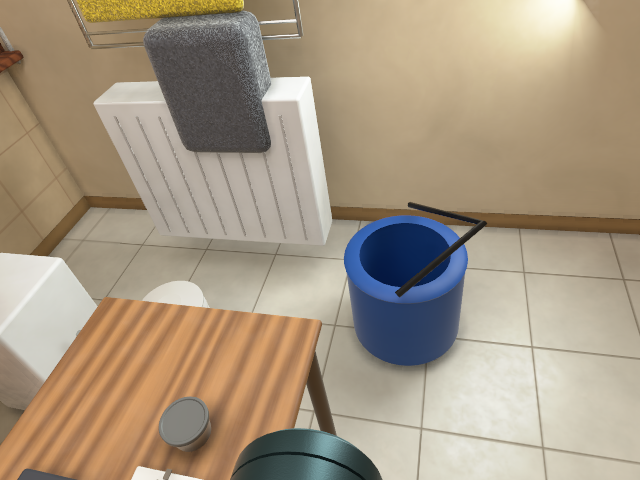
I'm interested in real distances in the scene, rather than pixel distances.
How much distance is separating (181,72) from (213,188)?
1.758 ft

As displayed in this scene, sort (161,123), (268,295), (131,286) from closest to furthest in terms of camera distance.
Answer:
(161,123) < (268,295) < (131,286)

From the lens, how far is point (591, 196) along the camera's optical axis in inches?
82.63

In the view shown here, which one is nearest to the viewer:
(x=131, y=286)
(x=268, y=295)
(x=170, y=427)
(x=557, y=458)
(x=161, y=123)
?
(x=170, y=427)

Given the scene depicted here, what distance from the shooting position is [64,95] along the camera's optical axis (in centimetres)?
237.7

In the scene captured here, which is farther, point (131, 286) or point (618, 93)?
point (131, 286)

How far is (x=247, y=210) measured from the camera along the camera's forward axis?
79.92 inches

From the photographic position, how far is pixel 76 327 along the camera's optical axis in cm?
177.2

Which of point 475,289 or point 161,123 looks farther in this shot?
point 475,289

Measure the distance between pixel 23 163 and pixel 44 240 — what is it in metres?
0.440

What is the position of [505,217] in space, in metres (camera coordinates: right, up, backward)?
(0.914, 0.111, -2.281)

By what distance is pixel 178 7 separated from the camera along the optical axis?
1541 millimetres

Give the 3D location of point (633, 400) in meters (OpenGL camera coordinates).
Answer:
(1.103, -0.565, -1.629)

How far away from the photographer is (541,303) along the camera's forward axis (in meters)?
1.972

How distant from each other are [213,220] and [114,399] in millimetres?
1253

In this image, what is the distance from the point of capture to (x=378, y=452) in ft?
5.309

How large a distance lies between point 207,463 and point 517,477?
1.143 meters

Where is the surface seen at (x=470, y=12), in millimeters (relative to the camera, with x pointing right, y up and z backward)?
(548, 829, -1686)

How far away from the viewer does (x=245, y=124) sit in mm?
1668

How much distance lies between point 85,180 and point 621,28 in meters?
2.761

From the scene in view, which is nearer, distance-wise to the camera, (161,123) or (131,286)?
(161,123)

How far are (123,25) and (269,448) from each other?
7.274 ft

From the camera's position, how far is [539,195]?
2156 mm
